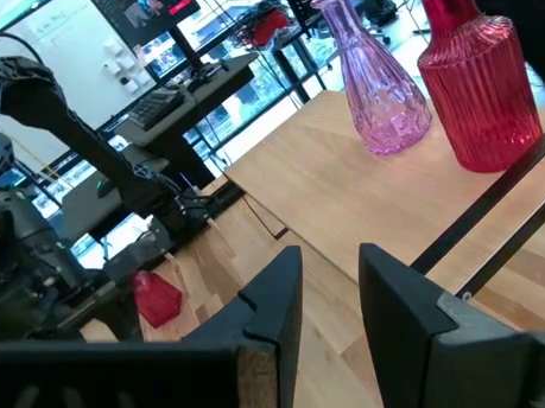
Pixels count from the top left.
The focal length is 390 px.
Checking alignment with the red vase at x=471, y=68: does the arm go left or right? right
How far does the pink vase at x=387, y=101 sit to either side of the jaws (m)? right 0.071 m
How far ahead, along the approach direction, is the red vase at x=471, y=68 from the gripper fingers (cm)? about 14.4 cm
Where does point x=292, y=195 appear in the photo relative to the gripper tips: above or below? above
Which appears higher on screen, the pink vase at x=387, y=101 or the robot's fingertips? the pink vase at x=387, y=101
